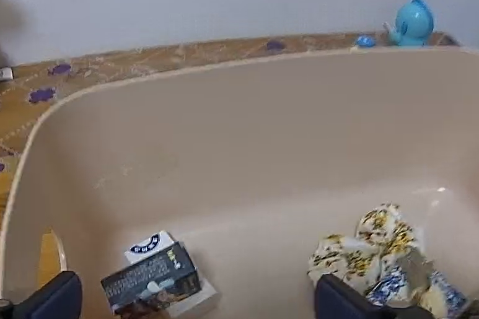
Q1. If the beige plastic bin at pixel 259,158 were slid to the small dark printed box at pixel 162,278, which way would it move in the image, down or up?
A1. down

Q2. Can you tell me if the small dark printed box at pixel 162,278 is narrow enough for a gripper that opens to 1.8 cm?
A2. no

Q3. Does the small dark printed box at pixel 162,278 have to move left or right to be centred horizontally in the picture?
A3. right

